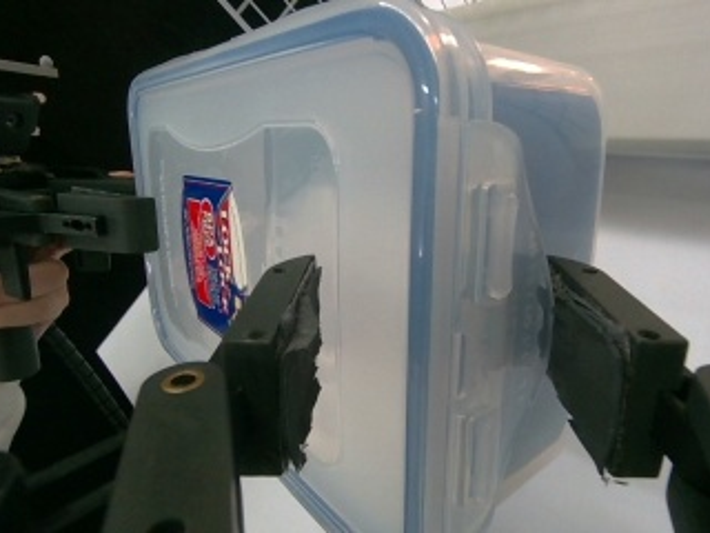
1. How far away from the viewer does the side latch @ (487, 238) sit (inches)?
3.0in
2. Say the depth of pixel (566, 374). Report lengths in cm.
8.6cm
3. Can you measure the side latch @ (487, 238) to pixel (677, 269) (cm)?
17.8cm
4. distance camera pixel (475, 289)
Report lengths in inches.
3.0in
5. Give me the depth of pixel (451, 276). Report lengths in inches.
2.9in
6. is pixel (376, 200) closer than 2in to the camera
nope
